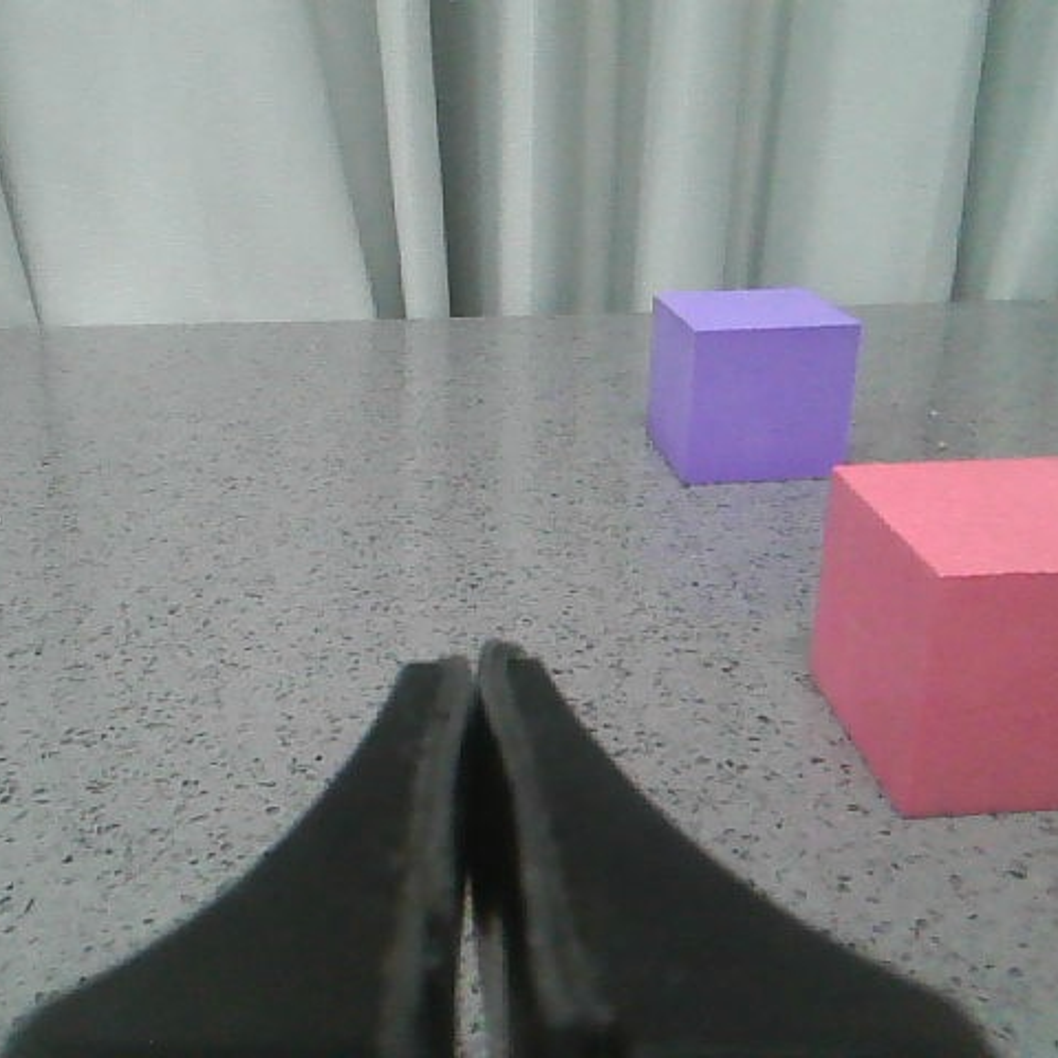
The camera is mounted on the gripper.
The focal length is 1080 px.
Starting at the camera, which would the arm touch after the shorter straight move, the pink-red cube at pixel (992, 649) or the purple cube at pixel (754, 364)?

the pink-red cube

Zoomed in at the top of this image and scrolling down, which of the purple cube at pixel (754, 364) or the pink-red cube at pixel (992, 649) comes into view first?

the purple cube

